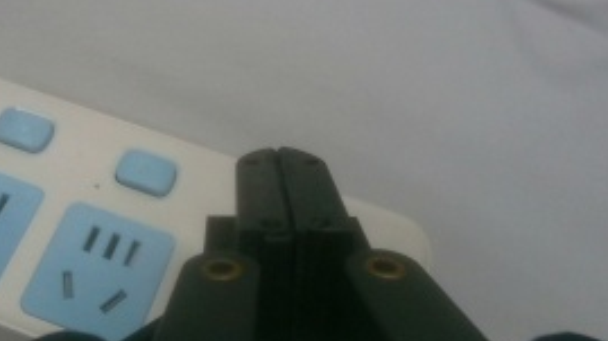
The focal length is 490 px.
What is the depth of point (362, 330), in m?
0.07
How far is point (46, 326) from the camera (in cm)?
13.1
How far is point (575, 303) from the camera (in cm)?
18.1
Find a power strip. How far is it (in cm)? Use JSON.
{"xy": [30, 213], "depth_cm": 14.4}
